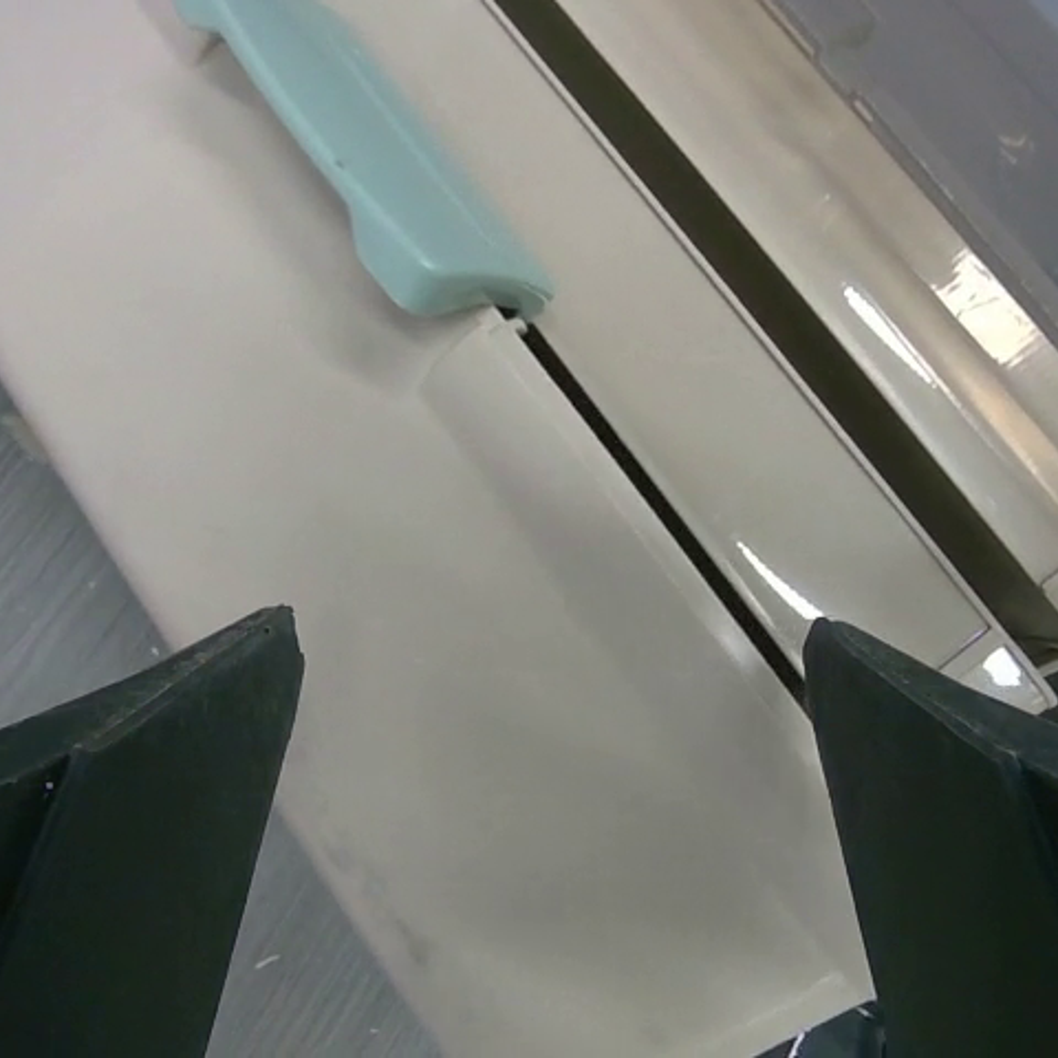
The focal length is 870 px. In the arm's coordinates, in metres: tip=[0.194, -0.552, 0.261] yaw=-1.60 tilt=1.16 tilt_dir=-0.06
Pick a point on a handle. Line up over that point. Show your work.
Handle: at (435, 243)
Going straight down, the gripper lands at: (542, 652)
Offset right in the picture: about -0.022 m
Offset up in the picture: about 0.071 m
Picture right, in the arm's axes = (cos(yaw), sin(yaw)) = (cos(-1.60), sin(-1.60)) = (-0.029, -1.000)
Picture up, in the arm's axes = (-sin(yaw), cos(yaw)) = (1.000, -0.029)
Move = offset right * picture right + offset up * picture up = -0.022 * (-0.029, -1.000) + 0.071 * (1.000, -0.029) = (0.072, 0.020) m
Target = tip + move = (0.194, -0.552) + (0.072, 0.020) = (0.266, -0.532) m
Distance to move = sqrt(0.072^2 + 0.020^2) = 0.075 m
Lined up to begin with (within 0.02 m)? 0.075 >= 0.02, so no
